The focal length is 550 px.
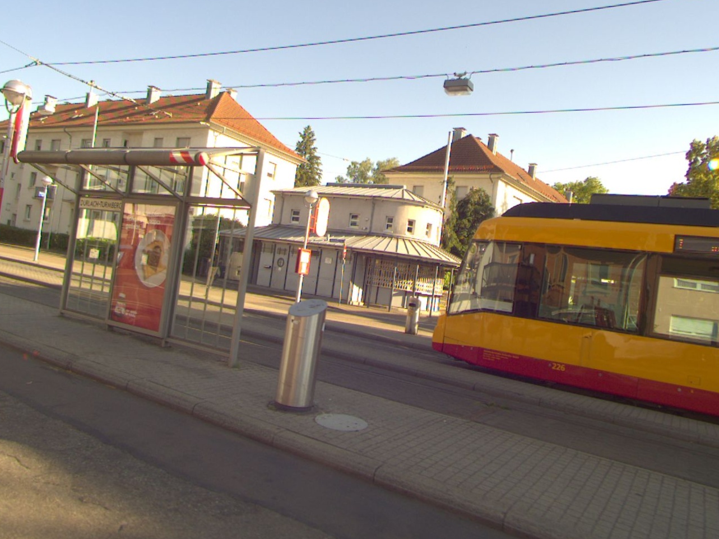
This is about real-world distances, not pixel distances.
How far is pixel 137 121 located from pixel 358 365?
40008 mm

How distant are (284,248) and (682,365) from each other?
22.7m

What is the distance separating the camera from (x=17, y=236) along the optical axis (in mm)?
42883

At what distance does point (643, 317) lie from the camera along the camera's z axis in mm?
8739

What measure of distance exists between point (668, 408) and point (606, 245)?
2656mm

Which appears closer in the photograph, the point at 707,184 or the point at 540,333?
the point at 540,333

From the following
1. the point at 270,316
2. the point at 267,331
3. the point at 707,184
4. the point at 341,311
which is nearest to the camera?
the point at 267,331

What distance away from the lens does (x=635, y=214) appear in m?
9.06

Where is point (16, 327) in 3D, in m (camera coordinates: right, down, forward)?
(-4.84, 0.79, 7.83)

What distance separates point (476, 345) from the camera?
1029 cm

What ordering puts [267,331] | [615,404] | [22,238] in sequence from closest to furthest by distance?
1. [615,404]
2. [267,331]
3. [22,238]

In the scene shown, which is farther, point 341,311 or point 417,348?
point 341,311

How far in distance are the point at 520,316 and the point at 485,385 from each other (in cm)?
172

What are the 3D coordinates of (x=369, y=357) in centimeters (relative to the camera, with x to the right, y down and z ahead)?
(18, 150, 982)

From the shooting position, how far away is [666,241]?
8.71 meters

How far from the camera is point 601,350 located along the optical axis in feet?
29.6

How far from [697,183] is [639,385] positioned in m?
34.4

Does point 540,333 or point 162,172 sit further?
point 540,333

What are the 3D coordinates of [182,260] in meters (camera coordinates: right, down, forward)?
(-2.50, -0.13, 7.83)

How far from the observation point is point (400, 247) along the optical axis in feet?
88.0

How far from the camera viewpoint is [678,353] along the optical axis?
845cm

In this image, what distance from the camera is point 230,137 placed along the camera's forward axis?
40.7m

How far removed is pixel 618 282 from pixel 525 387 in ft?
7.37
